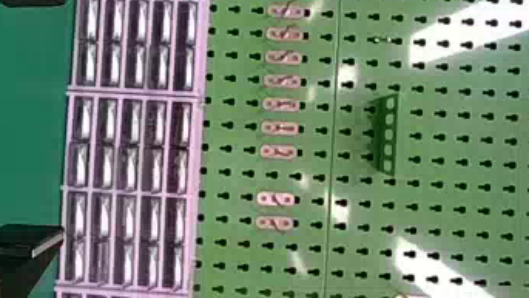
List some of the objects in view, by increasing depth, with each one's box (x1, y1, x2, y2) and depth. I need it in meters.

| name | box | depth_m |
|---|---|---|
| metal pegboard hook | [256, 216, 295, 233] | 0.700 |
| pink pegboard hook | [256, 191, 296, 207] | 0.704 |

